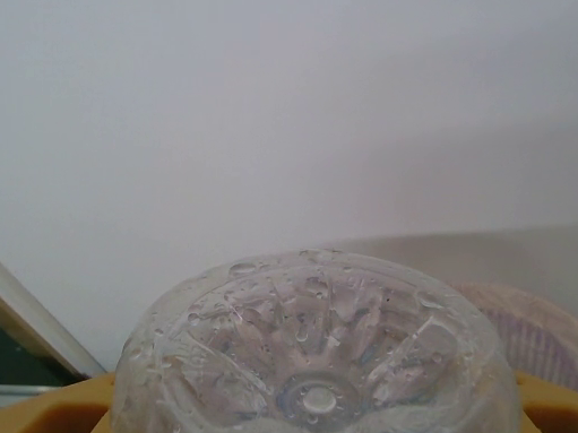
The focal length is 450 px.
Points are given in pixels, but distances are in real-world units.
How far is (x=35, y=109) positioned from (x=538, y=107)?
451 mm

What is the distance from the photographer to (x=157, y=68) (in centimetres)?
38.2

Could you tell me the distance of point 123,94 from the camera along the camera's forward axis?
1.337 ft

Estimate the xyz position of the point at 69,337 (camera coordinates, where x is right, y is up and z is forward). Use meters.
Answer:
(-0.362, -0.200, 0.751)

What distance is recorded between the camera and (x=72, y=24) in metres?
0.373

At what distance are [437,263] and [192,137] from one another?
0.904 feet

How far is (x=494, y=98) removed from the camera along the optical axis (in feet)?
1.086

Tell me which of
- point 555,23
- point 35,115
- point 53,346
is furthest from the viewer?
point 53,346

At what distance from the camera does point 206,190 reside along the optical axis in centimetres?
46.3

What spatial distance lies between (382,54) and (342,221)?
17.3 cm

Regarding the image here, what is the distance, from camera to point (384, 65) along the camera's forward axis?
0.335 m

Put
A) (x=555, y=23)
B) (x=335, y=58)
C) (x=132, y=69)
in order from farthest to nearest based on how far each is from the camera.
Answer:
1. (x=132, y=69)
2. (x=335, y=58)
3. (x=555, y=23)

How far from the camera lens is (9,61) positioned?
41.2 centimetres

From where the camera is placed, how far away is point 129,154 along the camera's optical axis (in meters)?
0.455

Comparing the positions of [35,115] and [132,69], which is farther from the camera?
[35,115]

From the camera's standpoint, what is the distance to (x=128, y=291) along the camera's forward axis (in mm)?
620

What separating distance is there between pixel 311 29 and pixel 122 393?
311 millimetres

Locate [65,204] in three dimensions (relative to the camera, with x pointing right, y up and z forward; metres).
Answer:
(-0.259, 0.014, 0.529)

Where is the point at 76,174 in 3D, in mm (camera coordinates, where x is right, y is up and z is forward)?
(-230, 45, 492)

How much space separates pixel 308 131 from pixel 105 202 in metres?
0.260

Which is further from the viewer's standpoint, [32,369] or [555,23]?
[32,369]

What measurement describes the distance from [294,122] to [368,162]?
0.074 metres

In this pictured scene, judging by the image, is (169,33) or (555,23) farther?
(169,33)
